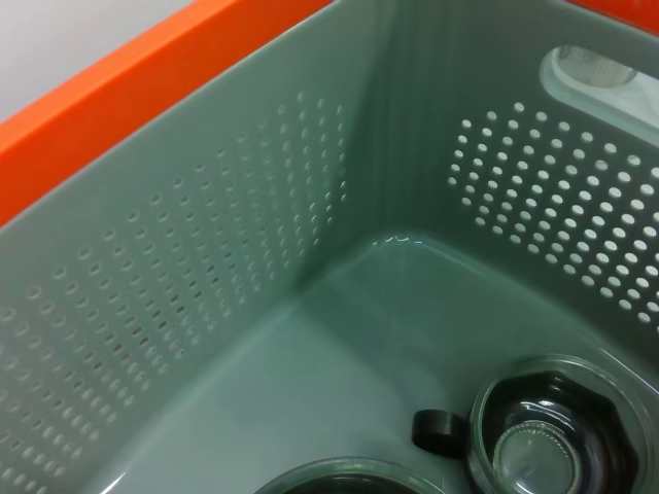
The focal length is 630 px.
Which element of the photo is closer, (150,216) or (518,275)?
(150,216)

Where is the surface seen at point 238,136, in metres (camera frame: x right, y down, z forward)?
(-0.031, -0.043, 0.233)

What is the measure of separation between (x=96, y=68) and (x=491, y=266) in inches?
9.49

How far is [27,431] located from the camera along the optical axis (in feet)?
0.794

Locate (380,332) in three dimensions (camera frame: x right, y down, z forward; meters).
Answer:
(0.031, 0.044, 0.339)

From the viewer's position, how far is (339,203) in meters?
0.323

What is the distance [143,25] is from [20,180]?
0.080 metres

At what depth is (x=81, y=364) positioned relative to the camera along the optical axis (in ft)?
0.802

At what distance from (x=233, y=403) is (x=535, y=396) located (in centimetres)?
14.8

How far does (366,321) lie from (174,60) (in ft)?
0.631

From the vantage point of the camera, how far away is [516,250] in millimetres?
332

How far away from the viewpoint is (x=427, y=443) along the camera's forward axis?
0.983ft

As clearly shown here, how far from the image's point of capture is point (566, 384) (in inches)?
11.43

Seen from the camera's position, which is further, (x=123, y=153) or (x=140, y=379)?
(x=140, y=379)

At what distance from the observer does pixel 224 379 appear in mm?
329

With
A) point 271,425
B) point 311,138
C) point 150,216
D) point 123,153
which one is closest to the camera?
point 123,153

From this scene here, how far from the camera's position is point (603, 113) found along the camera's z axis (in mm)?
250

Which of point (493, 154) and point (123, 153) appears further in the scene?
point (493, 154)

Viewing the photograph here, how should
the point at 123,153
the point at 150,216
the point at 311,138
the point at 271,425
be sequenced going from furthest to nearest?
the point at 271,425 > the point at 311,138 > the point at 150,216 > the point at 123,153

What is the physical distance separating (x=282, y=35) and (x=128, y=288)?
0.109 m

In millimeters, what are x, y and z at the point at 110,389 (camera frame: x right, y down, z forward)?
(-90, 59, 270)

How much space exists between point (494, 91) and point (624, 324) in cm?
14.0

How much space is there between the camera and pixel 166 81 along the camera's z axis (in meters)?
0.194
